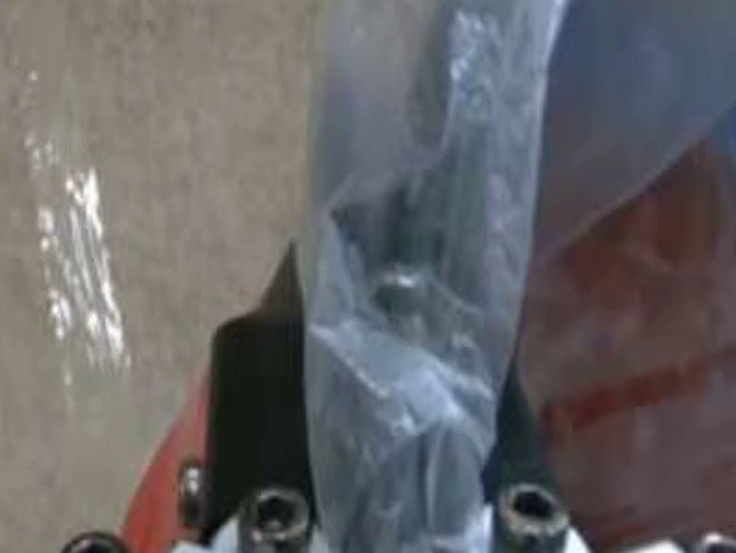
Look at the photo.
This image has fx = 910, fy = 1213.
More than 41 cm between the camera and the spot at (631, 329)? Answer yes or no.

no

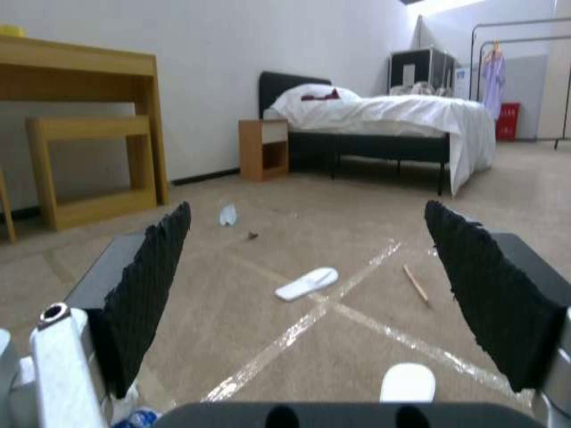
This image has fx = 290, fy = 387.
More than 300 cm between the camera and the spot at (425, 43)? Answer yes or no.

yes

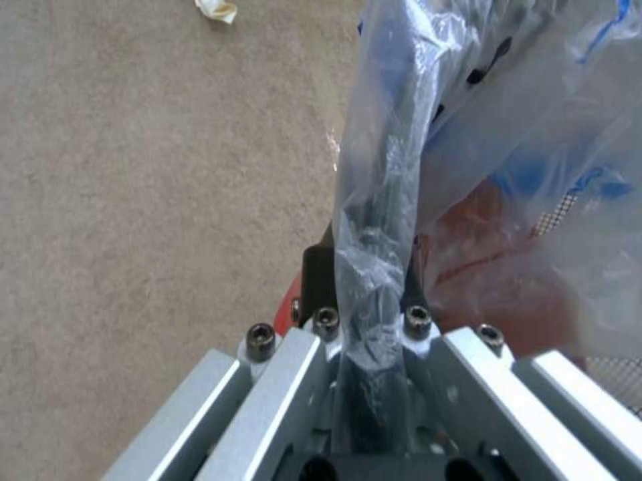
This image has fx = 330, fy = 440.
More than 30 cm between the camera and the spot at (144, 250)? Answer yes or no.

yes

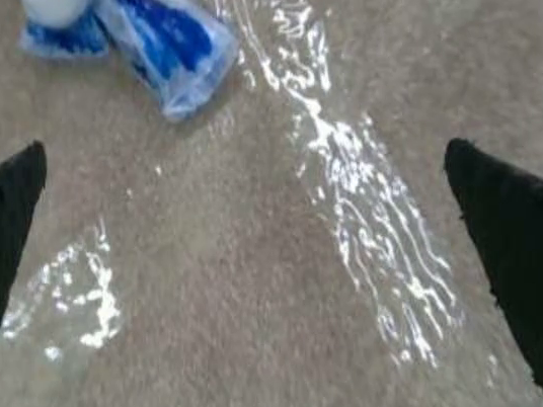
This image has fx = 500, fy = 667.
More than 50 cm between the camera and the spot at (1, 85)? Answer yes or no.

no

